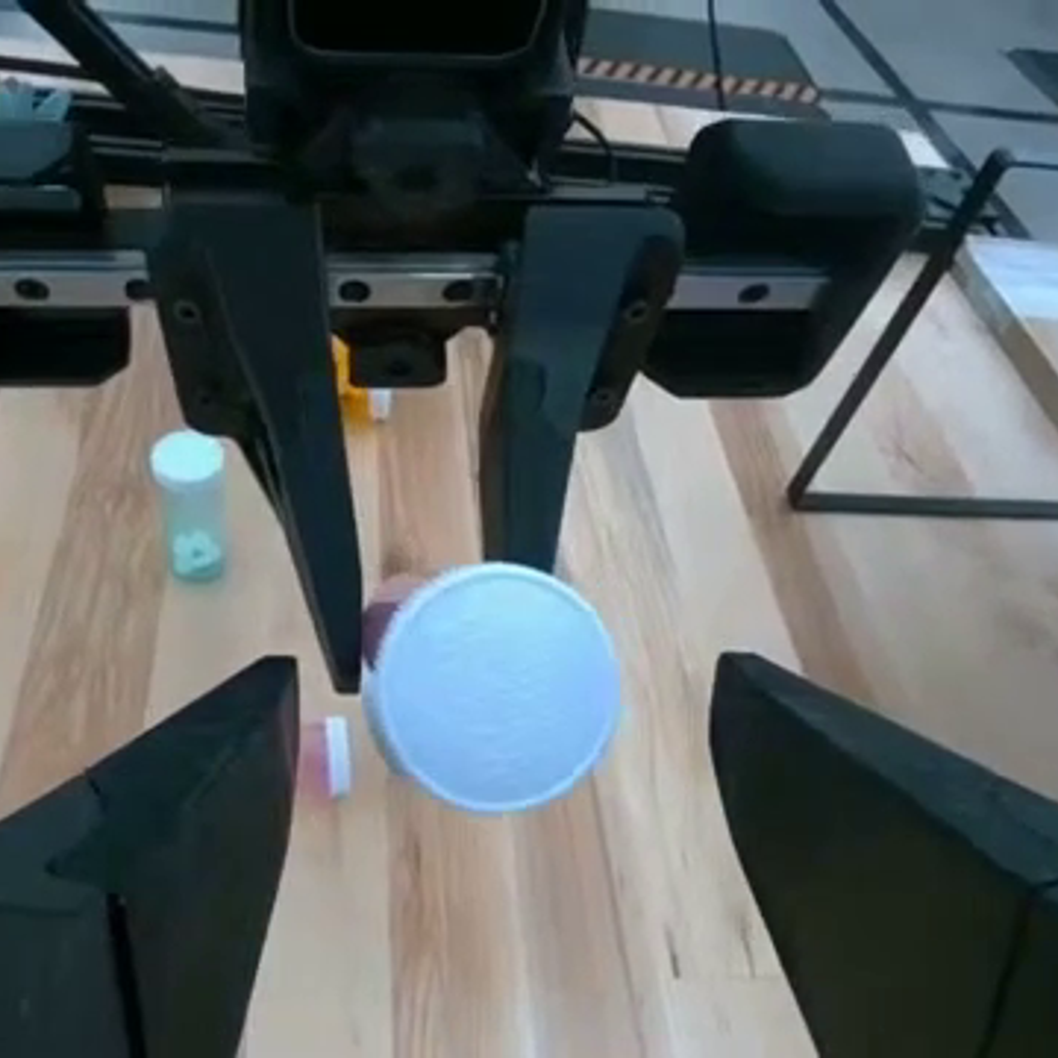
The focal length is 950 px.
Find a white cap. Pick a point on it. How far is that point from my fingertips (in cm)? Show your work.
Where the fingertips would meet: at (515, 695), depth ≈ 10.9 cm
White cap: at (489, 695), depth ≈ 9.7 cm
Forward = object depth - fingertip depth = 9.7 - 10.9 = -1.2 cm
Right of the fingertips ≈ -0.4 cm
Down from the fingertips ≈ -0.2 cm
Distance = √(forward² + right² + down²) = √((-1.2)² + (-0.4)² + (-0.2)²) = 1.3 cm
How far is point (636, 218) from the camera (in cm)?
16.0
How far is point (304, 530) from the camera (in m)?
0.147
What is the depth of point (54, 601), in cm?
37.3
